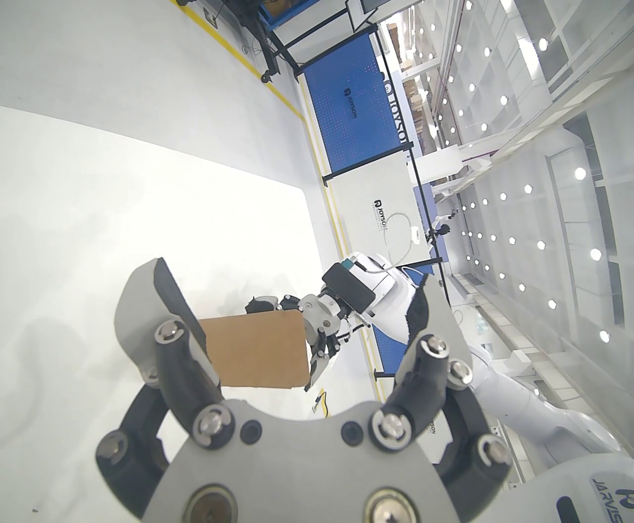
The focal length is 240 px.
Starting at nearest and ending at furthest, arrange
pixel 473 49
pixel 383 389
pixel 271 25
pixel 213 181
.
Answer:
1. pixel 213 181
2. pixel 271 25
3. pixel 383 389
4. pixel 473 49

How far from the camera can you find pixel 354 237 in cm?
319.2

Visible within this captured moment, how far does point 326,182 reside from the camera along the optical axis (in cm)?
324.0

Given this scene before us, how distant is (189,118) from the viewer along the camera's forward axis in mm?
1249

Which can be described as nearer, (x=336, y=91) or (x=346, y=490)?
(x=346, y=490)

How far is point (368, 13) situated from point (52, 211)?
10.304 ft

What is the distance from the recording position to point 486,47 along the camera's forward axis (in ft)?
13.131

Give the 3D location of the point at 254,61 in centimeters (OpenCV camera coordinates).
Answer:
(-44.9, -190.9, 212.7)

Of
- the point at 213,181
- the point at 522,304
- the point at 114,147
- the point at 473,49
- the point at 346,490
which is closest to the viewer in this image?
the point at 346,490

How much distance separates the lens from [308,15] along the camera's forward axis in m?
2.334

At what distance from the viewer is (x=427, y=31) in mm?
4290

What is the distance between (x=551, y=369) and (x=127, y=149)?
264.14 inches

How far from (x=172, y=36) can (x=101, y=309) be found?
1.764 meters

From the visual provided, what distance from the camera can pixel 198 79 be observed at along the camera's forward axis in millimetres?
1369

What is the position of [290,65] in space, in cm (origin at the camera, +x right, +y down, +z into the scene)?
(-17.2, -267.4, 304.5)

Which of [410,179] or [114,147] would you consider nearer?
[114,147]

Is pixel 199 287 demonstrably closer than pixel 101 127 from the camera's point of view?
Yes

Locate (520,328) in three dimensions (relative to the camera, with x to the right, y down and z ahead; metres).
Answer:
(4.845, 1.388, 5.014)

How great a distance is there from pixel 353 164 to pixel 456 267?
516.6 centimetres

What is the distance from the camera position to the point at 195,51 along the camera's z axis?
139.9cm

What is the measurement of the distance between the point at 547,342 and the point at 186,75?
7.164 metres

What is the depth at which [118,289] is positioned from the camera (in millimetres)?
248

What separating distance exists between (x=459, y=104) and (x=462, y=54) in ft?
3.529
